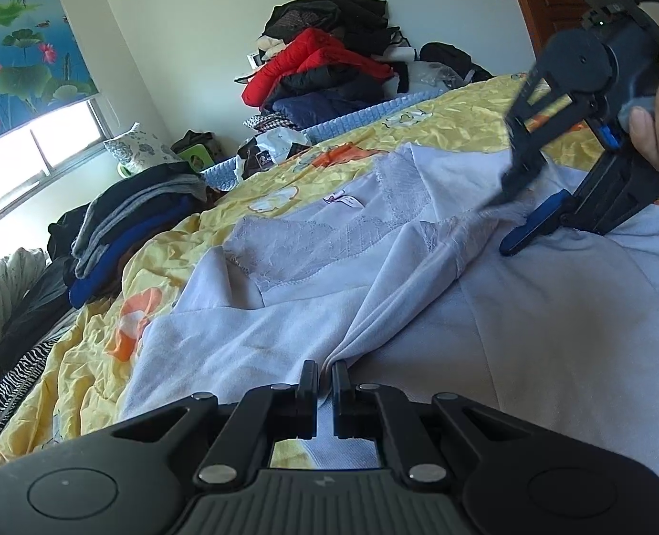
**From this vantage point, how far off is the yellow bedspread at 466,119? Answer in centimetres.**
49.7 centimetres.

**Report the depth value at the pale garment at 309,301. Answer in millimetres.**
236 millimetres.

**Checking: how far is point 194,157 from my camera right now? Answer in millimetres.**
2106 millimetres.

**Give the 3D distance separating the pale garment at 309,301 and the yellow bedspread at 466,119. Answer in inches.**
16.9 inches.

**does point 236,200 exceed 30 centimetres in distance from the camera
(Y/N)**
Y.

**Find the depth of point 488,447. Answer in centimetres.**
6.4 centimetres.

